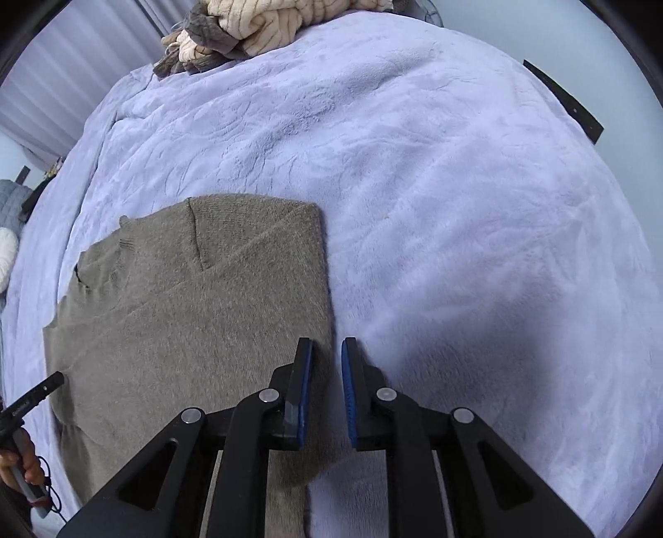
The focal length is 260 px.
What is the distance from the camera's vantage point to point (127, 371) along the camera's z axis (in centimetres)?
14.9

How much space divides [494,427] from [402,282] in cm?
8.6

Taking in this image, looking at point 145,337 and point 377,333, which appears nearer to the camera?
point 377,333

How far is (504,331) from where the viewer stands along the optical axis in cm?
9.2

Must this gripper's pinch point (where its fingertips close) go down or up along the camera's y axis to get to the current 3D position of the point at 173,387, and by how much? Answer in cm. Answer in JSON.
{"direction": "down", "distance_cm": 3.2}

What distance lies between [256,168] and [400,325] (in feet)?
0.49

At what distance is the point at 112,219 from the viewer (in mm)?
225

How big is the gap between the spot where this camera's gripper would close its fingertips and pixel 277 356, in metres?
0.03

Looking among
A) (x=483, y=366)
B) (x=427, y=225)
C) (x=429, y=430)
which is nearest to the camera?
(x=429, y=430)

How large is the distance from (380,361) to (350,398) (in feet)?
0.11

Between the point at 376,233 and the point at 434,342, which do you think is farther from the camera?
the point at 376,233

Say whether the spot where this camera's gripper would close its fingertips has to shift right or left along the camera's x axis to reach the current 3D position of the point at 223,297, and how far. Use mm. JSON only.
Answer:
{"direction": "left", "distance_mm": 61}

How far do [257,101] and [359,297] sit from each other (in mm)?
200

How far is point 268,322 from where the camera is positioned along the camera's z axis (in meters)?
0.13

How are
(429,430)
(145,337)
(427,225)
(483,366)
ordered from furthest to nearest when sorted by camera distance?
(145,337) → (427,225) → (483,366) → (429,430)

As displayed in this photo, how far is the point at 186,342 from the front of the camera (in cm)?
14.2

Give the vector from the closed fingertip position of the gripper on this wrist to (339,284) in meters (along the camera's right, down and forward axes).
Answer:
(0.007, -0.036, 0.004)

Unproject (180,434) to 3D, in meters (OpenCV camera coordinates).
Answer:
(-0.043, 0.045, 0.058)

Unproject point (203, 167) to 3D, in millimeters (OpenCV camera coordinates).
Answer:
(-107, -103, 191)

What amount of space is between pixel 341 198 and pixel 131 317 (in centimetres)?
18.3

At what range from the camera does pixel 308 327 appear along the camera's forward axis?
5.05 inches

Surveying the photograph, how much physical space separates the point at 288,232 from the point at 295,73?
212mm

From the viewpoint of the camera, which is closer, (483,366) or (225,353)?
(483,366)

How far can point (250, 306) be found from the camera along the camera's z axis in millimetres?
139

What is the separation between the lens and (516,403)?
0.08 meters

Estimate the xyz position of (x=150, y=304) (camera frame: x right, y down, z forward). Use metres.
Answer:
(-0.130, 0.016, 0.158)

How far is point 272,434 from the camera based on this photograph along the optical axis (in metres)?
0.07
